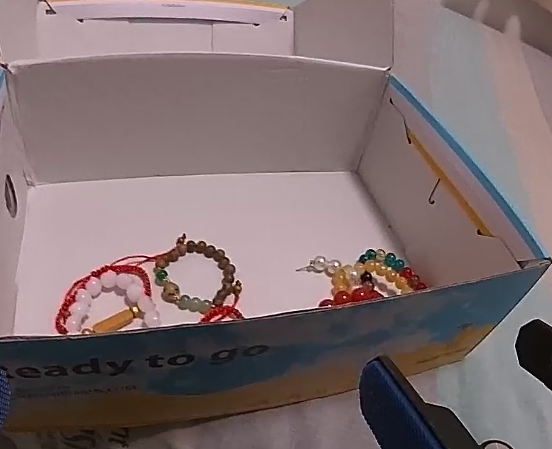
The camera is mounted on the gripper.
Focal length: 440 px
Of the pale striped bed at 542,178 and the box at 187,122, which is a longer way from the camera?
The pale striped bed

Of the spot at pixel 236,366 and the spot at pixel 460,413, which sits deeper in the scene?
The spot at pixel 460,413

Looking at this photo, what's the depth of the spot at pixel 130,218? A rough figure will do.
34 cm

How far back from the lens is the spot at pixel 461,266? A rough figure will do.
32 cm

